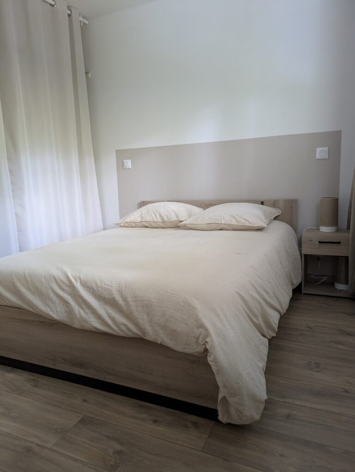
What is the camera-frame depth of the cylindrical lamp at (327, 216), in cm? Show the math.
Edge pixels: (329, 197), (328, 232)
True size parallel to the image plane ≈ 26.4 cm
Size in pixels = √((329 - 328)² + (232 - 197)²) = 35 px
Focal length ≈ 340 px
Depth = focal length · true size / size in pixels = 340 · 26.4 / 35 = 256.5 cm
